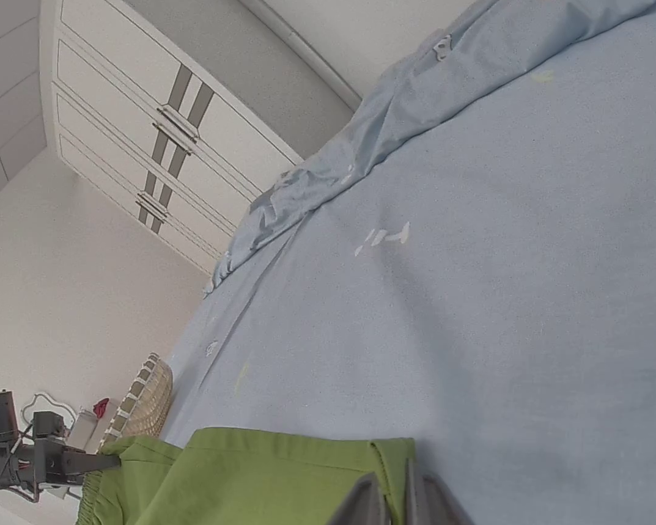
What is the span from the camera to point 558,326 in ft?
0.29

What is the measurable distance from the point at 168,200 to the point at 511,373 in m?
2.10

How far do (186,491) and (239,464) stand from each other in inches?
1.90

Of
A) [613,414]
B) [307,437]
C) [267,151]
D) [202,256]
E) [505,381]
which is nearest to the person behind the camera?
[613,414]

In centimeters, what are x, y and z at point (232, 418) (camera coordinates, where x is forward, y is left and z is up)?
(26.1, 9.0, -13.6)

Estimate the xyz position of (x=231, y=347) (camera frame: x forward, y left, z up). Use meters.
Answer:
(0.415, 0.133, -0.110)

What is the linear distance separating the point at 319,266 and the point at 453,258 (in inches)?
7.40

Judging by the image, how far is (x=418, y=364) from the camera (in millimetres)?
133

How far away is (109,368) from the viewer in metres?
2.63

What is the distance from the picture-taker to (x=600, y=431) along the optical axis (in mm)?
57

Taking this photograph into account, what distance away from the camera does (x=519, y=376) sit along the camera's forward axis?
0.09m

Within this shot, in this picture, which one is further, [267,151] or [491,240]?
[267,151]

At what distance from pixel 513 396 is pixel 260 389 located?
213 mm

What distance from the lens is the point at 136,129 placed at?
150.9cm

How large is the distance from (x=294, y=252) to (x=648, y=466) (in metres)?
0.45

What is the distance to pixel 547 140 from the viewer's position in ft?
0.55

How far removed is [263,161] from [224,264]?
1.813 feet

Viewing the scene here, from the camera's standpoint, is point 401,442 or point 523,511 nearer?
point 523,511

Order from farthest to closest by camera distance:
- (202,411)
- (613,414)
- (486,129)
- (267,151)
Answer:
(267,151) → (202,411) → (486,129) → (613,414)

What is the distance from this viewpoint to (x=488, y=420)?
3.48 inches

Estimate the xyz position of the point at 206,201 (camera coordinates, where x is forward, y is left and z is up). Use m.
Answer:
(1.732, 0.665, 0.337)

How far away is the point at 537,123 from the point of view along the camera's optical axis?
7.59 inches

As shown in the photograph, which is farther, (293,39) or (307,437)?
(293,39)
